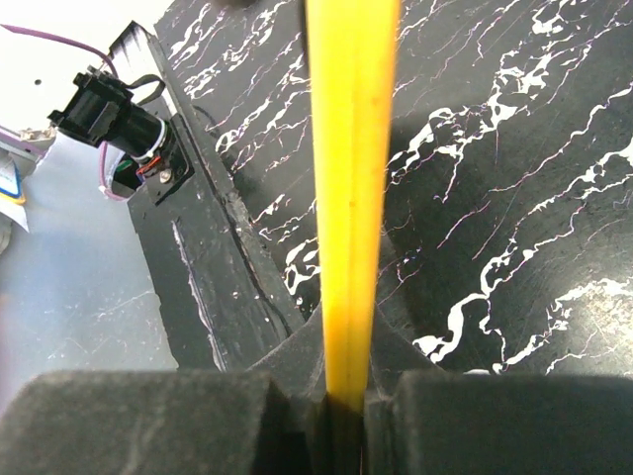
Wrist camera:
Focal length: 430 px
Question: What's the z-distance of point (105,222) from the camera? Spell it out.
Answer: Sixty-two centimetres

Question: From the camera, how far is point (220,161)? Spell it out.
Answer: Fifty-two centimetres

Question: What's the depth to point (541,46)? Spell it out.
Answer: Thirty-four centimetres

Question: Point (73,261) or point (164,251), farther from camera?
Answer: Point (73,261)

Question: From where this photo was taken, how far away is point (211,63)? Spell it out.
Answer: Sixty-one centimetres

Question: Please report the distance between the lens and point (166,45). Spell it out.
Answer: Seventy centimetres

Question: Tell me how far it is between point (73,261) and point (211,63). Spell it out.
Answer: Thirty-four centimetres

